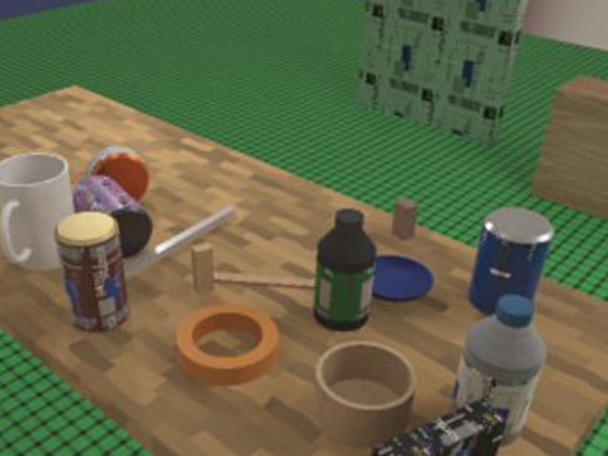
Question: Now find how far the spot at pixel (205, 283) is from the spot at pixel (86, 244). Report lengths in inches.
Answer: 6.8

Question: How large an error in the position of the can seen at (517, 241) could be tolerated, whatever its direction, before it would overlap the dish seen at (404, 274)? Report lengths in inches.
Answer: 1.6

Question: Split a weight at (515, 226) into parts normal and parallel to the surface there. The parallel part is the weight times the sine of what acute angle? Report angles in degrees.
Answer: 1

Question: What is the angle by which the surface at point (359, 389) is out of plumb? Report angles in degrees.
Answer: 89

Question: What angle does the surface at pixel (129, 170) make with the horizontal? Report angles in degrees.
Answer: 89

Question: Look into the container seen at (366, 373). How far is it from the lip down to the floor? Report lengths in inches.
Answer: 1.8

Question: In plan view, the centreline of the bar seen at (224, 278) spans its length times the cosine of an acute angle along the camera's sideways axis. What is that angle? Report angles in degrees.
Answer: 4

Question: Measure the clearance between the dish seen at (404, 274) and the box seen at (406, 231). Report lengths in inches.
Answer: 2.3

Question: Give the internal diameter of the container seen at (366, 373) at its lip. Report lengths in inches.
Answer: 3.3

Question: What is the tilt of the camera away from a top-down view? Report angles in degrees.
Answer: 60

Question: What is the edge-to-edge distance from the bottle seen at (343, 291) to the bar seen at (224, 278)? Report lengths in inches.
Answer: 0.9

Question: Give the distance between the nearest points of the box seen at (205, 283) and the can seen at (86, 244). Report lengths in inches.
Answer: 3.3

